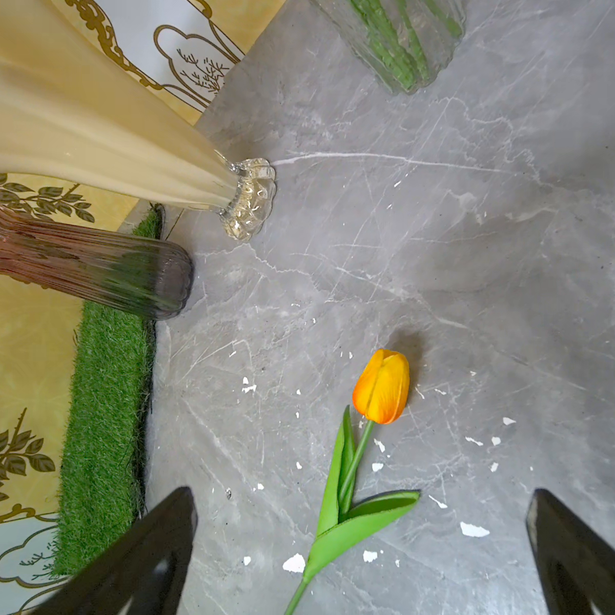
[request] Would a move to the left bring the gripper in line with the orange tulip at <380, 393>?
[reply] no
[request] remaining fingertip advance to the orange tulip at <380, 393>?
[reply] 11 cm
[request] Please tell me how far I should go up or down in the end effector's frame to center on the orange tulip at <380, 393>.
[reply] down by 6 cm
